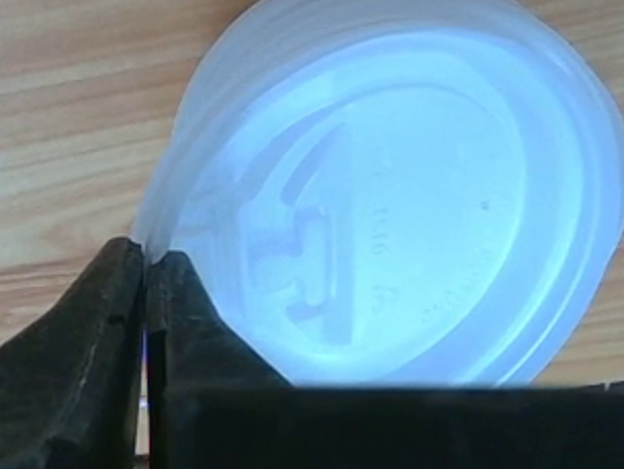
Please report the distance between the lens and pixel (340, 367). Measure in millimeters. Number only.
Answer: 190
Please report the distance between the lens and pixel (277, 164). Measure in millimeters. Number only.
Answer: 166
Please report the distance between the lens and pixel (23, 369). Measure in millimeters. Number only.
Answer: 88
Please report the distance between the lens and pixel (3, 250). Measure in millimeters. Number only.
Answer: 219
Please report the distance between the lens and pixel (510, 58). Measure in millimeters. Number only.
Answer: 167
Please report the distance between the lens and pixel (309, 89). Measure in millimeters. Number only.
Answer: 160
Quick one: depth of pixel (58, 439)? Measure in millimeters. Number only.
Answer: 68
